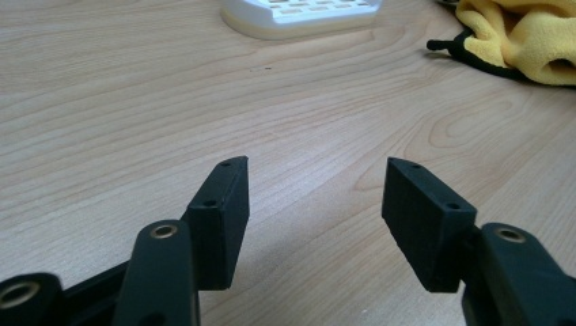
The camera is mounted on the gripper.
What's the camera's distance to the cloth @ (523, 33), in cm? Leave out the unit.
28.1
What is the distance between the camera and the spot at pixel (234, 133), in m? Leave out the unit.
0.164
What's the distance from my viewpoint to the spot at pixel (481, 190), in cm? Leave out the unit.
18.0
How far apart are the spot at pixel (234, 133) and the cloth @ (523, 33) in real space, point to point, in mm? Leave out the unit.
302
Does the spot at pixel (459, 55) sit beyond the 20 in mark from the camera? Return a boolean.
false
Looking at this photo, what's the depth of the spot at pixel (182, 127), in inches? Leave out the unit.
6.2
